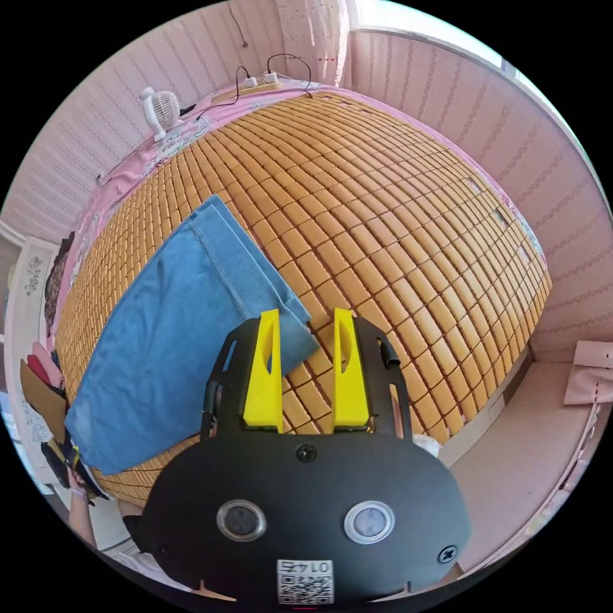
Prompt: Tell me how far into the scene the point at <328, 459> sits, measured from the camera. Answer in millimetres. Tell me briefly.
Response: Seen from the camera, the point at <328, 459> lies at a depth of 41 mm.

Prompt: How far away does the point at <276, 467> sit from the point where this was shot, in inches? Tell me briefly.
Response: The distance between the lens and the point at <276, 467> is 1.6 in.

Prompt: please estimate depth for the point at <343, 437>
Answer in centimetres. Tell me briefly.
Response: The range from the camera to the point at <343, 437> is 4.7 cm.

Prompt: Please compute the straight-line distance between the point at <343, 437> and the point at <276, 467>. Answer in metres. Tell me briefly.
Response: Measured point to point, the point at <343, 437> and the point at <276, 467> are 0.022 m apart.

